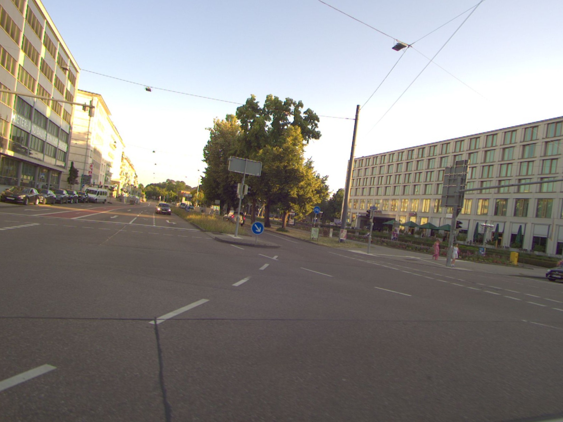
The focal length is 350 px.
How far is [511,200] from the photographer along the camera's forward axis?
197 ft

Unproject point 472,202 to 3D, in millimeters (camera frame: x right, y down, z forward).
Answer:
(38138, -1633, 67629)

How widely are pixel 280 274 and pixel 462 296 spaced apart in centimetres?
505

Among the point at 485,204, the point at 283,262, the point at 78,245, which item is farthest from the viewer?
the point at 485,204

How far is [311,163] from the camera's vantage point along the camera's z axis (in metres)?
38.5

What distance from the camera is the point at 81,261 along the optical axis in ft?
25.6

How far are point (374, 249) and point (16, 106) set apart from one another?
43.0 m

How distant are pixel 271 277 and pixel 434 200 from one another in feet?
253

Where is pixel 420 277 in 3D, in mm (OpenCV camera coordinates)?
(5408, 2485, 13161)

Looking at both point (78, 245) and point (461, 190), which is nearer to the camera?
point (78, 245)

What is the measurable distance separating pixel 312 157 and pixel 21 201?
26866mm

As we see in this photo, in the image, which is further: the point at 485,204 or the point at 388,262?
the point at 485,204

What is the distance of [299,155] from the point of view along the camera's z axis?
3589 centimetres

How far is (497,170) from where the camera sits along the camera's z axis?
208ft

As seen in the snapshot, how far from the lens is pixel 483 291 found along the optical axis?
36.4 ft

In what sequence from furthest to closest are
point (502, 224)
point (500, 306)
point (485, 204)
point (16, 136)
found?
point (485, 204), point (502, 224), point (16, 136), point (500, 306)

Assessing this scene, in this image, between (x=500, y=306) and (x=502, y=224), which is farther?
(x=502, y=224)

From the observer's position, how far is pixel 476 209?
6663cm

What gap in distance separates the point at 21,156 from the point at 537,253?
237ft

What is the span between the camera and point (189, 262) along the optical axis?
9.57 meters

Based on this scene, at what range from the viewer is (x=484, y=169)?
66.5 metres

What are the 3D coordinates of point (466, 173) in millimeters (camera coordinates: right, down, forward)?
(12816, -2487, 23541)

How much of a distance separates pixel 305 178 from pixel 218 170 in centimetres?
3584
